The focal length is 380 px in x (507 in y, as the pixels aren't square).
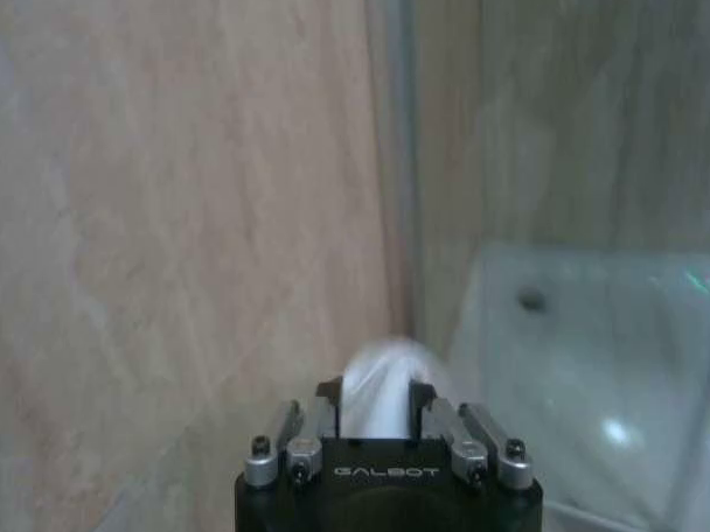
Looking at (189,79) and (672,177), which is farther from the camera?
(672,177)

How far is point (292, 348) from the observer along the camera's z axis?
15.76 inches

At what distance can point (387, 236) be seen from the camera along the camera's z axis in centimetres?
55.3

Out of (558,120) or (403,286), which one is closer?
(403,286)

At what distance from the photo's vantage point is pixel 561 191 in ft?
4.10

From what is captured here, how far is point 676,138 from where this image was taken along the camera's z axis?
1.09 meters

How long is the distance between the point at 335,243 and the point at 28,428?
31.3cm

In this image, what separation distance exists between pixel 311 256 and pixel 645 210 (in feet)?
3.99

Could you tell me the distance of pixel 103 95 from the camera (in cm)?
20.8

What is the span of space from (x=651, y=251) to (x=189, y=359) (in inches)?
55.39

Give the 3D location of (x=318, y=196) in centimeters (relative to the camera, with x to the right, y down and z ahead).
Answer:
(-4.0, -5.6, 41.6)

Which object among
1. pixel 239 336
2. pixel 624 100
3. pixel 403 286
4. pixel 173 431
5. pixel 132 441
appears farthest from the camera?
pixel 624 100

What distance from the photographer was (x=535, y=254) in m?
1.35

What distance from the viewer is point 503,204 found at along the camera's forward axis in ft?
4.38

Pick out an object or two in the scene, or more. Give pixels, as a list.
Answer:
- towel (376,384)

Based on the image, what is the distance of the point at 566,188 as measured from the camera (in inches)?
48.81

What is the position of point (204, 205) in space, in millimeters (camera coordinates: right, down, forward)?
(-109, -33, 277)

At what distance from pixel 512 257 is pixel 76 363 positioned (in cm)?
138.3
